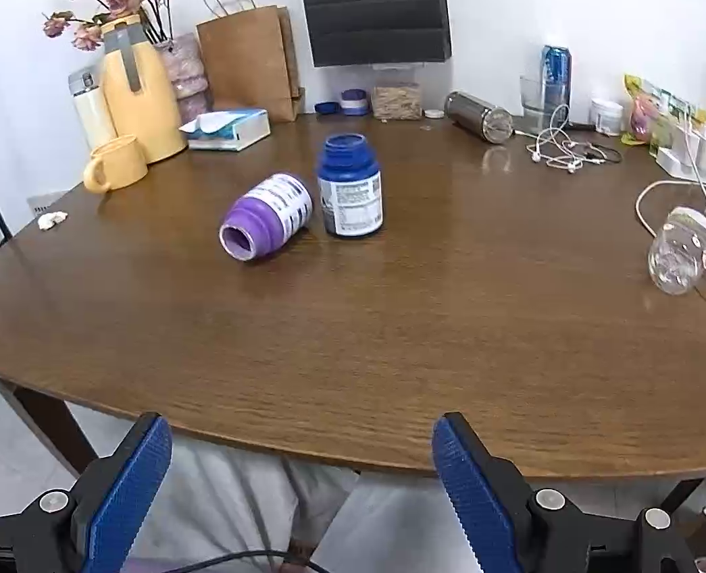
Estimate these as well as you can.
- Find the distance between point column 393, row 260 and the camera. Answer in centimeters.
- Roughly 40.5 centimeters.
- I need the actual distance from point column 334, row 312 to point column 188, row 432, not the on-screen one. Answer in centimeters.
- Roughly 15.5 centimeters.
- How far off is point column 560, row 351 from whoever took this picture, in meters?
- Roughly 0.295 meters.
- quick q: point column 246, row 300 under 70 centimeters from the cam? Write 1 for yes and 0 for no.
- 1
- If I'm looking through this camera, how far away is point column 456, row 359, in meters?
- Roughly 0.299 meters.
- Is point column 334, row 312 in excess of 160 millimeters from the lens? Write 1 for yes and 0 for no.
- 1
